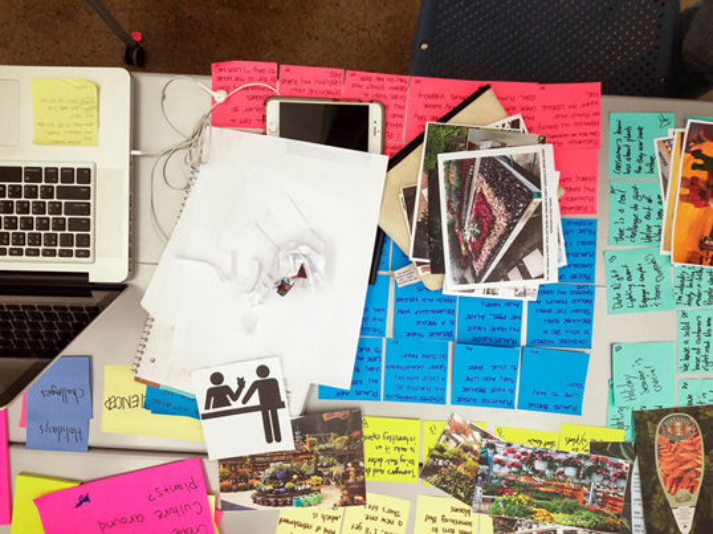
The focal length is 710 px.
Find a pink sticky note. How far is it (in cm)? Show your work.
Location: (434, 101)
Edges: (406, 119), (483, 82)
Apparent size = sqrt((483 - 406)^2 + (119 - 82)^2) = 85 px
Real size ≈ 9.6 cm
Depth = focal length * real size / apparent size = 710 * 9.6 / 85 = 80.2 cm
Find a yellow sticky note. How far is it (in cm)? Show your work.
Location: (134, 412)
Edges: (104, 388), (203, 440)
Apparent size = sqrt((203 - 104)^2 + (440 - 388)^2) = 112 px
Real size ≈ 12.8 cm
Depth = focal length * real size / apparent size = 710 * 12.8 / 112 = 81.1 cm
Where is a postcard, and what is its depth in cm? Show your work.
Location: (301, 468)
Edges: (220, 497), (363, 447)
Apparent size = sqrt((363 - 220)^2 + (497 - 447)^2) = 151 px
Real size ≈ 17.3 cm
Depth = focal length * real size / apparent size = 710 * 17.3 / 151 = 81.3 cm
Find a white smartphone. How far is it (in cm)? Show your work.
Location: (328, 122)
Edges: (265, 114), (383, 129)
Apparent size = sqrt((383 - 265)^2 + (129 - 114)^2) = 119 px
Real size ≈ 13.2 cm
Depth = focal length * real size / apparent size = 710 * 13.2 / 119 = 78.8 cm
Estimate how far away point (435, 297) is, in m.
0.800
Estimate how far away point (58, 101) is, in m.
0.761
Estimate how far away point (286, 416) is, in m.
0.794
